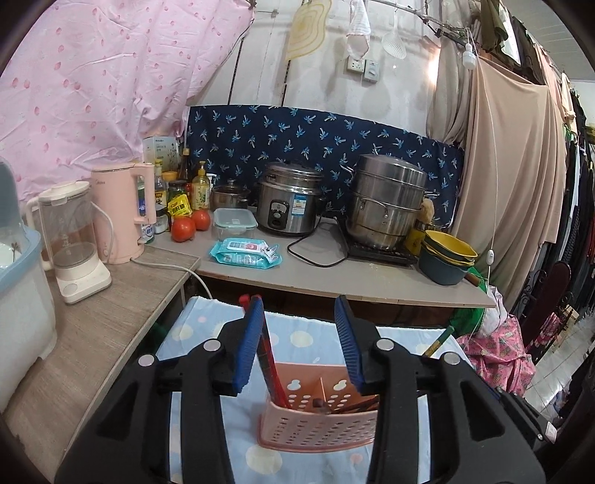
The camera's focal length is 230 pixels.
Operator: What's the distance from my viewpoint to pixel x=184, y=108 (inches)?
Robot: 34.9 inches.
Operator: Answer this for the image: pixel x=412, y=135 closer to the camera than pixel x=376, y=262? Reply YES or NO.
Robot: NO.
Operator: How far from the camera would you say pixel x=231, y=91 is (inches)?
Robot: 38.9 inches.
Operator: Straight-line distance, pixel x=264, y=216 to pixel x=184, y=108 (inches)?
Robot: 27.9 inches.
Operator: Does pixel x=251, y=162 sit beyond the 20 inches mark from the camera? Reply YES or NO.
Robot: YES.
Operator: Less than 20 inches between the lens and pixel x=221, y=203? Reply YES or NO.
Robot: NO.
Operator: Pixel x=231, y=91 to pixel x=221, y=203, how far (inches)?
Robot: 24.6 inches.
